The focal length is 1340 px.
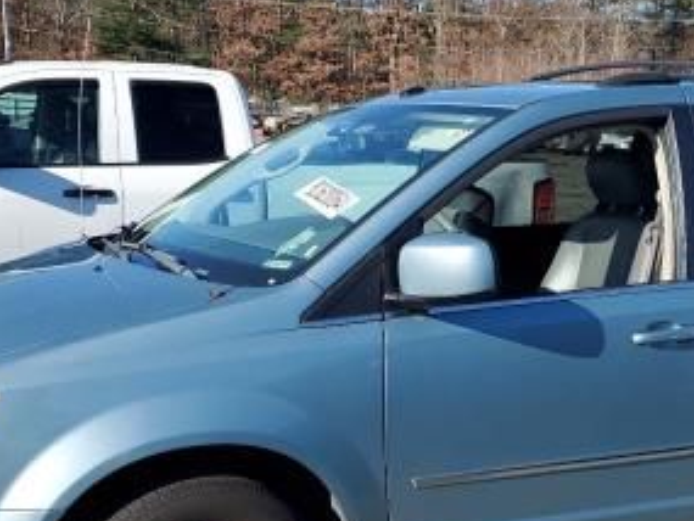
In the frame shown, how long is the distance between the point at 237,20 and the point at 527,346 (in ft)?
149

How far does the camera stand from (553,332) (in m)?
3.98

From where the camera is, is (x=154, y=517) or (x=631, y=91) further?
(x=631, y=91)

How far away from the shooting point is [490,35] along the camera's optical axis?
1892 inches

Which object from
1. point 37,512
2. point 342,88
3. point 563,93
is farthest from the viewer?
point 342,88

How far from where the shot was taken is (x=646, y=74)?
15.6 feet

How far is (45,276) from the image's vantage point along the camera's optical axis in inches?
169

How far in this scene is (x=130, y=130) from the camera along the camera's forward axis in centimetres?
826

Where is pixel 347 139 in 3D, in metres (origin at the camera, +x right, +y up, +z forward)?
(0.00, 0.41, 4.69)

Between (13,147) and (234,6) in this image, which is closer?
(13,147)

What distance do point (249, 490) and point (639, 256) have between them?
1.54 meters

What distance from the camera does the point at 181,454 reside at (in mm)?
3590

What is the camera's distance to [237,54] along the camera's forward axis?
4763cm

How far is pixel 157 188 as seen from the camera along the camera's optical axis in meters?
8.24

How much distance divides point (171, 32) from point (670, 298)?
44.5 meters

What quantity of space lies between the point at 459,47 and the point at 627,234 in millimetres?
43502

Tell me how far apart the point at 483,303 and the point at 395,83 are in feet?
139

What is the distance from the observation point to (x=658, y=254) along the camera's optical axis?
4.34m

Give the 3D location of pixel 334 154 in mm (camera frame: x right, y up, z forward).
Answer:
(-39, 357, 4614)

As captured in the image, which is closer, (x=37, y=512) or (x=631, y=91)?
(x=37, y=512)

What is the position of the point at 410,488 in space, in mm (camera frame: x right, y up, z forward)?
(181, -651, 3812)

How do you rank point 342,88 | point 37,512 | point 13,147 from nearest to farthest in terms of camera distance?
point 37,512
point 13,147
point 342,88

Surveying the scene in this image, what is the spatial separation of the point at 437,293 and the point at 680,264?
1.01 metres
